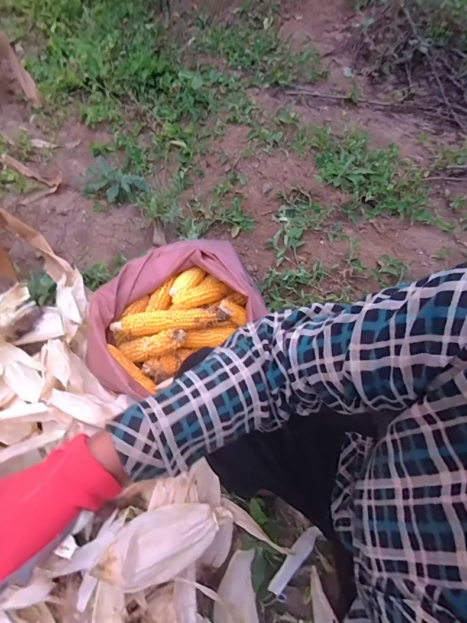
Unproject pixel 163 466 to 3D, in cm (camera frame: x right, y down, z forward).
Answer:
(-6.1, 13.4, 29.8)

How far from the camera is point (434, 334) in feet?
0.75

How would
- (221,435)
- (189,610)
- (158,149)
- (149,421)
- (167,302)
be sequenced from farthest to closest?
1. (158,149)
2. (167,302)
3. (189,610)
4. (221,435)
5. (149,421)

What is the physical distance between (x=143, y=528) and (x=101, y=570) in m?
0.09

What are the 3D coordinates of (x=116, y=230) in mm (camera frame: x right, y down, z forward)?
(-392, -271, 1147)

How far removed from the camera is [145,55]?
1.52 metres

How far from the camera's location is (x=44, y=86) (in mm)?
1533

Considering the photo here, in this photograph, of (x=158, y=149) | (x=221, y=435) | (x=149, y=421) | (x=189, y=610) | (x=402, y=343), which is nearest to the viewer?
(x=402, y=343)

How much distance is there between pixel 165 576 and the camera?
24.56 inches

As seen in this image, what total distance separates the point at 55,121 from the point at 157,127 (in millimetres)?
467

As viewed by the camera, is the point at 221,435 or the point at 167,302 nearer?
the point at 221,435

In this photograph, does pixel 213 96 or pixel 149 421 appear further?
pixel 213 96

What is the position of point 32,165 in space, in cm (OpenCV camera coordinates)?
(-77.6, -56.6, 132.9)

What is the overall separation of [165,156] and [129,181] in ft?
0.69

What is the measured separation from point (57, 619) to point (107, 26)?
239.6cm

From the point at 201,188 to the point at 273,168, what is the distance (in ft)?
0.84

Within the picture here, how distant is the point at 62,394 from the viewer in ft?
2.23

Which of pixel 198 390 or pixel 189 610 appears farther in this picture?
pixel 189 610

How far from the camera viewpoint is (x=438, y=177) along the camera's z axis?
4.000 ft

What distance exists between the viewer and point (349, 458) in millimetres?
441

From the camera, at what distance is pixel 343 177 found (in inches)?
45.67

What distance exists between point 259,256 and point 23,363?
0.68 metres

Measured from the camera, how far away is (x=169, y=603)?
62.1 centimetres
